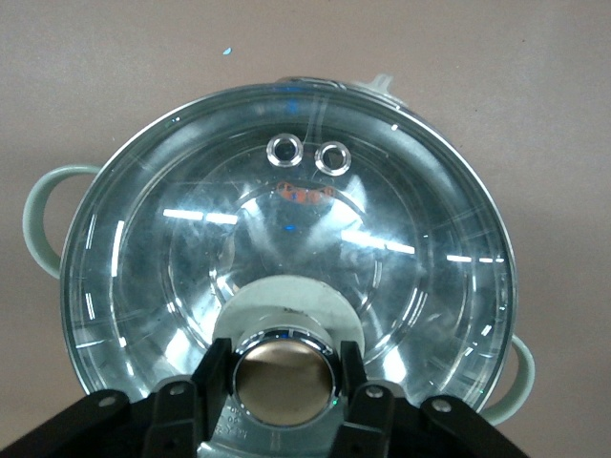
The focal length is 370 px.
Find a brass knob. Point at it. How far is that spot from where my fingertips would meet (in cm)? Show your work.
Where the fingertips would meet: at (285, 372), depth ~ 16.4 cm
Brass knob: at (285, 377), depth ~ 13.6 cm
Ahead = object depth - fingertip depth = 13.6 - 16.4 = -2.8 cm
Right of the fingertips ~ 0.2 cm
Down from the fingertips ~ -0.9 cm
Total distance = sqrt(ahead**2 + right**2 + down**2) = sqrt((-2.8)**2 + 0.2**2 + (-0.9)**2) = 2.9 cm
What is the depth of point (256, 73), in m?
0.292
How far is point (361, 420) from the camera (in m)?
0.097
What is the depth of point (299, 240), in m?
0.184
